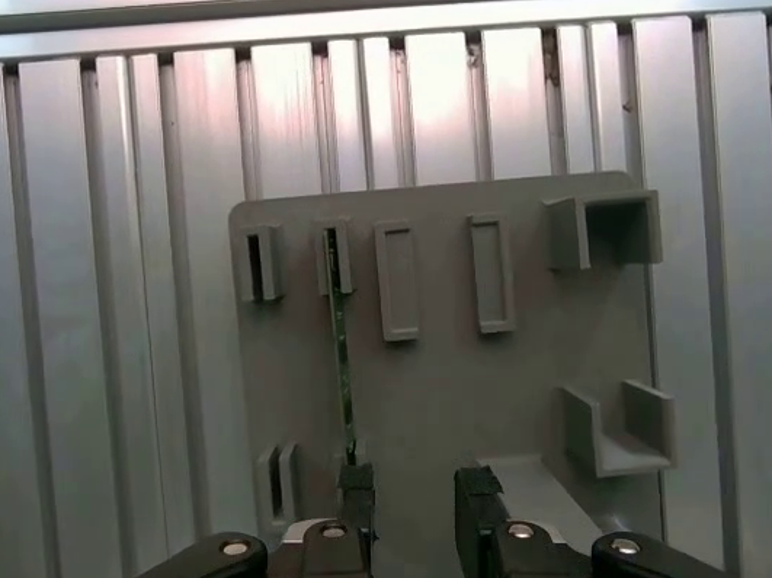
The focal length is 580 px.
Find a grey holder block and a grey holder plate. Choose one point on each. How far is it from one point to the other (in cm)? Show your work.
Grey holder block: at (644, 449), depth ≈ 26.8 cm
Grey holder plate: at (470, 334), depth ≈ 29.2 cm
Offset in the image plane ≈ 9.4 cm
Depth offset = 29.2 − 26.8 = 2.4 cm
Distance = √(offset in the image plane² + depth offset²) = √(9.4² + 2.4²) = 9.7 cm
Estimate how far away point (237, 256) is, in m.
0.29
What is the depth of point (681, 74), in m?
0.30
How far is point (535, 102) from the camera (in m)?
0.30
